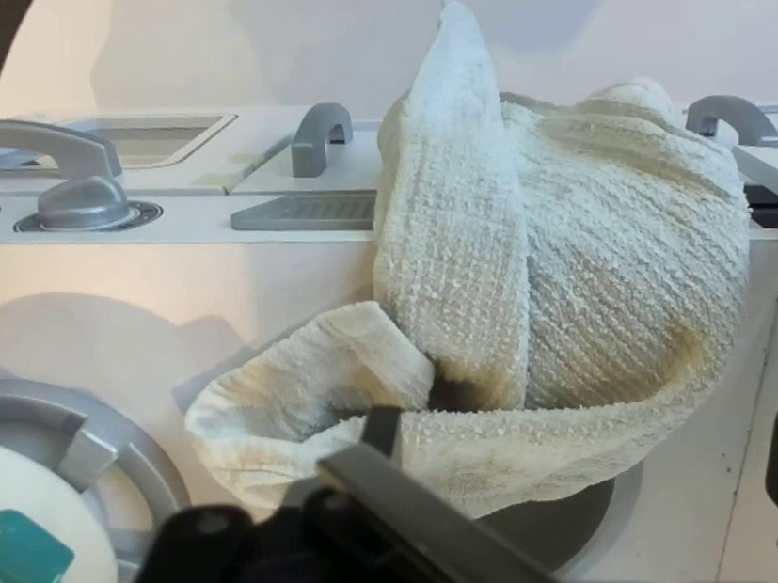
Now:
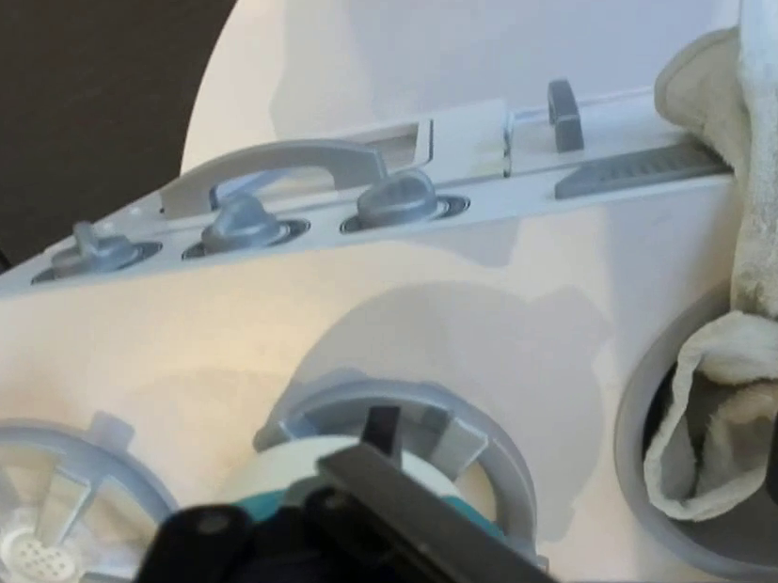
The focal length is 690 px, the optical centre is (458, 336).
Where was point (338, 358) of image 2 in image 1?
out of view
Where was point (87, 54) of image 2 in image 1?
out of view
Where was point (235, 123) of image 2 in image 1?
[50, 81]
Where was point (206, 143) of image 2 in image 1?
[15, 97]
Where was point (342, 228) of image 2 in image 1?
[18, 223]
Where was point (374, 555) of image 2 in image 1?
on the gripper
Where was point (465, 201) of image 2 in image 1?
[156, 213]
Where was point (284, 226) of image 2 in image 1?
out of view
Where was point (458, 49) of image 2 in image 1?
[290, 45]
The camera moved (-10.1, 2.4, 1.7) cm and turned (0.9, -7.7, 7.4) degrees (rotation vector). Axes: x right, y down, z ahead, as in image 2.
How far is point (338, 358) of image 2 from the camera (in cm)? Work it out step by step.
Match in image 1: out of view, so can't triangulate
Depth by eye ≈ 28.3 cm
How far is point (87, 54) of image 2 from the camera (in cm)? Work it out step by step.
Match in image 1: out of view, so can't triangulate
Depth by eye ≈ 131.6 cm
